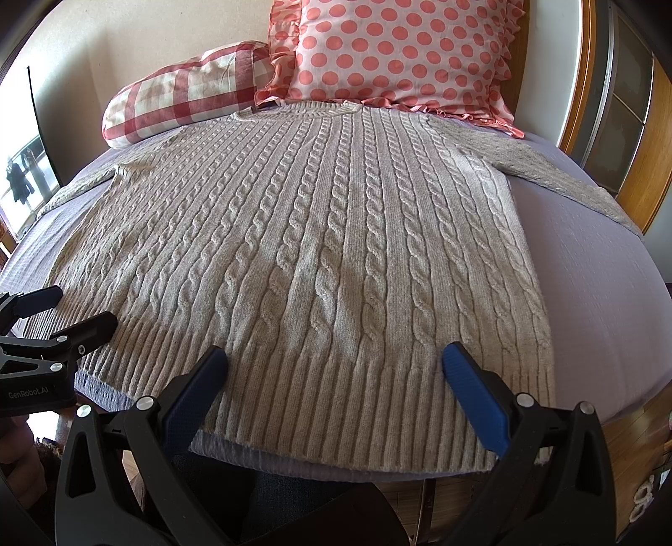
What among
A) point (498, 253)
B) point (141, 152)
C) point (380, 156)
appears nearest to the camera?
point (498, 253)

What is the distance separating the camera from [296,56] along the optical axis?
33.5 centimetres

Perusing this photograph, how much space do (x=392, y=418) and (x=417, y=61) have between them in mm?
498

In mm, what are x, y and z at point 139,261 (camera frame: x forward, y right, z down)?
(147, -141, -9)

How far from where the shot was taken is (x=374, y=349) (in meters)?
0.11

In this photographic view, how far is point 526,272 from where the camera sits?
0.436ft

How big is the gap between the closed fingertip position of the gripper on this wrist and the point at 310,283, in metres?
0.04

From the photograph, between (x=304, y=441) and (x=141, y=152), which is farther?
(x=141, y=152)

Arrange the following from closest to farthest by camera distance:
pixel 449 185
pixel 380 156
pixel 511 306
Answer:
pixel 511 306, pixel 449 185, pixel 380 156

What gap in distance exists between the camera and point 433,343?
0.11m

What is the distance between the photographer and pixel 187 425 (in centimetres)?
6.4

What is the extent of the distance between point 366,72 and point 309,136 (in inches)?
8.09

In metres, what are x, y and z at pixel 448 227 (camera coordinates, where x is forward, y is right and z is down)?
(0.165, 0.078, -0.032)

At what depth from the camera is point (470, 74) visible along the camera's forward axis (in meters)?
0.33

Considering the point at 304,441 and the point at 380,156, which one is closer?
the point at 304,441

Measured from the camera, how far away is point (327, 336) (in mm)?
115

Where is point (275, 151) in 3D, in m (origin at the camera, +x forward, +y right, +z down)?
(0.248, -0.065, -0.130)

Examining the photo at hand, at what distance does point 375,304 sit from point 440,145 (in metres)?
0.23

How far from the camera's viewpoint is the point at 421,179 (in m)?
0.20

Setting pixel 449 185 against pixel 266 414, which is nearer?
pixel 266 414

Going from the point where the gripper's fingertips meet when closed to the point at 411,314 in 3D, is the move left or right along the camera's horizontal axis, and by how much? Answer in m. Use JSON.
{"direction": "right", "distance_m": 0.036}

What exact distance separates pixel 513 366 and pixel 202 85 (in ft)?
1.82

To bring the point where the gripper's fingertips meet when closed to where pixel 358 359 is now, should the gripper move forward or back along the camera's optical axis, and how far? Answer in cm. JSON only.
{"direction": "back", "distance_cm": 2.1}

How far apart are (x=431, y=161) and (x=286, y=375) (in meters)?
0.23

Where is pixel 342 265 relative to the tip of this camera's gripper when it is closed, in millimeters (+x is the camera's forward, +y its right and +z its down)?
(13, 2, -41)

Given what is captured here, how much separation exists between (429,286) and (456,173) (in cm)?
14.2

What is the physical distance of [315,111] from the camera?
0.36 metres
